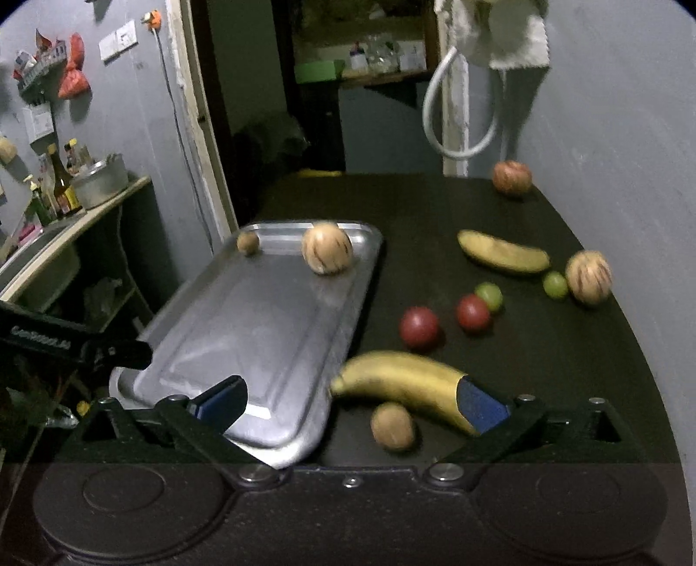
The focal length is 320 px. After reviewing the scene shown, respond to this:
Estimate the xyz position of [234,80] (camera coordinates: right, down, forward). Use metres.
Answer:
(-0.704, -1.311, 1.525)

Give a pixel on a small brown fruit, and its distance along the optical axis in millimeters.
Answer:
[393, 426], 188 millimeters

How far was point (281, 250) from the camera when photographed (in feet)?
1.33

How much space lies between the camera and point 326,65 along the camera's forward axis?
1580 millimetres

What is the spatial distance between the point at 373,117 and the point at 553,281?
1.03 m

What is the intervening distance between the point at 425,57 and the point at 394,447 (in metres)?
2.09

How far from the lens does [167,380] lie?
0.26m

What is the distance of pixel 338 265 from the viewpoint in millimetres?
345

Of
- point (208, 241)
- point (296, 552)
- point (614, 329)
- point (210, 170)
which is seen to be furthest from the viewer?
point (208, 241)

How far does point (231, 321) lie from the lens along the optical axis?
31.3 cm

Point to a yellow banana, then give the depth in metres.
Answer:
[405, 388], 0.203 metres

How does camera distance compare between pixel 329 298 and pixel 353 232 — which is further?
pixel 353 232

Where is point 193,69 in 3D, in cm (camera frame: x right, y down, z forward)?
(-47.0, -68.3, 69.8)

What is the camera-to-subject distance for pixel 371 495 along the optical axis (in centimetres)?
4.9

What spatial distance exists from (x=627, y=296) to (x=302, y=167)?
1.79 meters

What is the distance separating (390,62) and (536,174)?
1.66 m

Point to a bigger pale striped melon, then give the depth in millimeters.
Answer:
[327,254], 331 millimeters

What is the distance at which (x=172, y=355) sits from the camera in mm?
281

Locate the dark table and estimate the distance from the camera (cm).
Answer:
(544,348), 24.4 cm

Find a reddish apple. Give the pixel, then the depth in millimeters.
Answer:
(512, 177), 441 millimeters

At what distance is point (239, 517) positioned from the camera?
42mm

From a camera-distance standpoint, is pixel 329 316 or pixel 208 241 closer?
pixel 329 316
